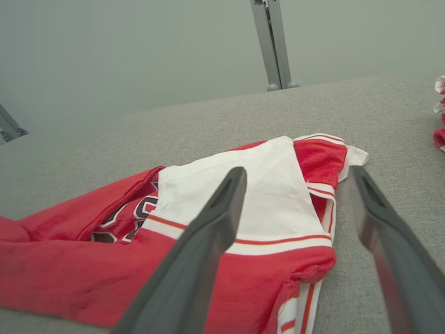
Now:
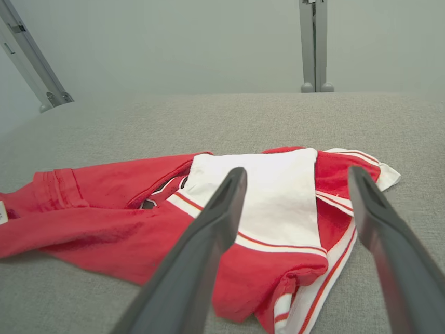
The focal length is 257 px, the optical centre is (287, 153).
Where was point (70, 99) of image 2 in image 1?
[25, 134]
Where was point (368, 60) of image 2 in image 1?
[329, 54]
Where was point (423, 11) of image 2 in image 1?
out of view
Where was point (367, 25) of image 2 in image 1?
[322, 19]
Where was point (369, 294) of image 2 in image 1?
[350, 283]
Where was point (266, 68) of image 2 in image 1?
[229, 75]
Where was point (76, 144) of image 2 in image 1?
[25, 177]
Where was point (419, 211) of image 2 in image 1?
[392, 188]
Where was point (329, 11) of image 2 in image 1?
[283, 10]
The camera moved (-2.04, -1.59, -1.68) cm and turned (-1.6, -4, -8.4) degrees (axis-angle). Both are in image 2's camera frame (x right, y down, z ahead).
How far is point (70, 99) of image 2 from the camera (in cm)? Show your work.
Same point in image 1: (25, 134)
Lens distortion: too large to triangulate
Depth by eye ≈ 102.3 cm
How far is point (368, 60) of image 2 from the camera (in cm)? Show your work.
Same point in image 1: (329, 54)
Lens distortion: small
Corrected for the turn = (329, 54) rotated by (1.6, 4, 8.4) degrees = (363, 53)
Parallax in y = 53 - 60 = -7 px, too small to triangulate
Depth by eye ≈ 76.1 cm
